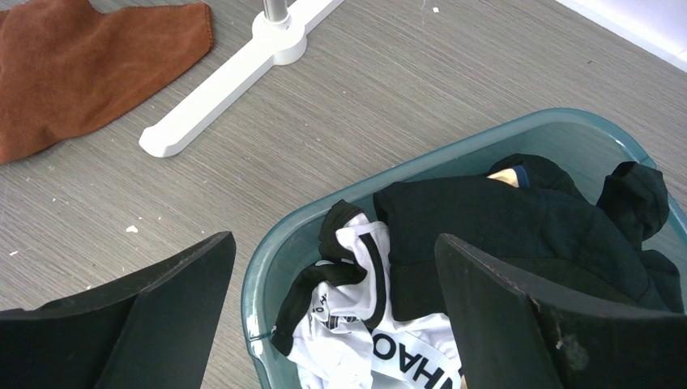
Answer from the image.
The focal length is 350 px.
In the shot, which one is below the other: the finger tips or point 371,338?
point 371,338
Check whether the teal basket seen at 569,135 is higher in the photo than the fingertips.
yes
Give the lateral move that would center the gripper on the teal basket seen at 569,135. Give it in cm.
right 21.2 centimetres
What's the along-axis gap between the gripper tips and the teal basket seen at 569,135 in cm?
16.3 centimetres
